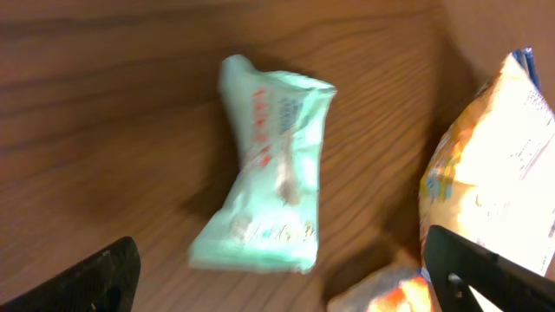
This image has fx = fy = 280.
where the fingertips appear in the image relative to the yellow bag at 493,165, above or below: Below.
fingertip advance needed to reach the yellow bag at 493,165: 140 millimetres.
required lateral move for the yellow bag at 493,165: Right.
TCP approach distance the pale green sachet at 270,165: 60 millimetres.
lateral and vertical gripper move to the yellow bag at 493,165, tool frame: Right 184 millimetres, down 34 millimetres.
